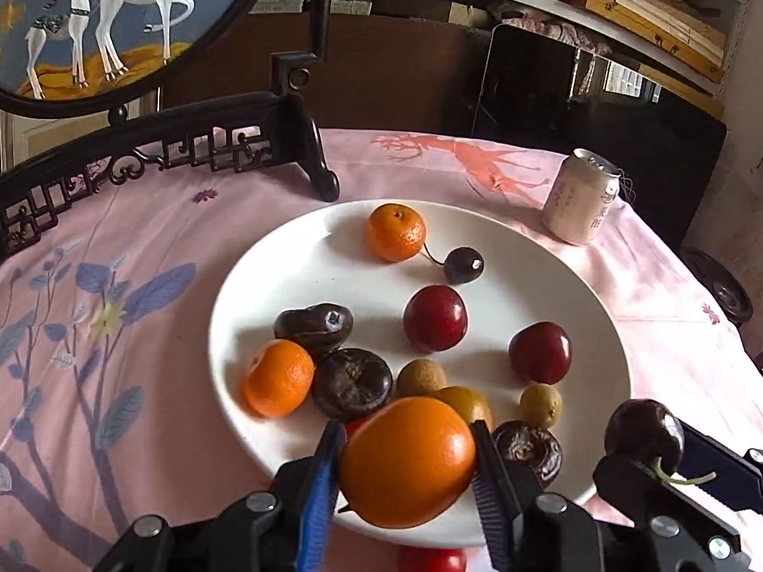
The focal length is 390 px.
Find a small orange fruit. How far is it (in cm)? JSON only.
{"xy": [279, 378], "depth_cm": 17.0}
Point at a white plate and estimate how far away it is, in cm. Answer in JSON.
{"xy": [314, 259], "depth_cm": 27.0}
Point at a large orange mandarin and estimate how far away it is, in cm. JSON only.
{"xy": [405, 466], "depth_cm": 9.7}
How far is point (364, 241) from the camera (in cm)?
28.8
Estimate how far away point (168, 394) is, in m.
0.19
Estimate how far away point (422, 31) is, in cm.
78.7
